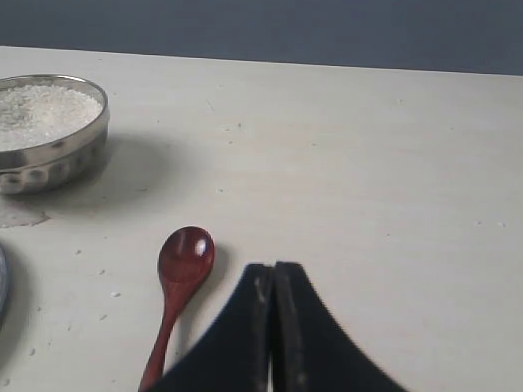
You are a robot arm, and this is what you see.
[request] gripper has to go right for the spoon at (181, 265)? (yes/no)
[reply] No.
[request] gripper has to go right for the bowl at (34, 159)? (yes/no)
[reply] No.
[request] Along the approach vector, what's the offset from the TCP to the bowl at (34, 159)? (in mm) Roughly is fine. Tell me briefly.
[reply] 250 millimetres from the fingertips.
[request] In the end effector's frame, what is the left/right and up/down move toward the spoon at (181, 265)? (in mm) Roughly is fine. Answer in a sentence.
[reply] The gripper should go 64 millimetres left and 113 millimetres down.
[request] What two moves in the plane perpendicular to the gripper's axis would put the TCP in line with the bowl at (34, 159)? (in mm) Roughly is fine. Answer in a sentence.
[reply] The in-plane displacement from the gripper axis to the bowl at (34, 159) amounts to 178 millimetres left and 53 millimetres down.
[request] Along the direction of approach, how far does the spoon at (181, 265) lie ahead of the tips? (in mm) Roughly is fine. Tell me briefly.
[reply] About 198 millimetres along the axis.
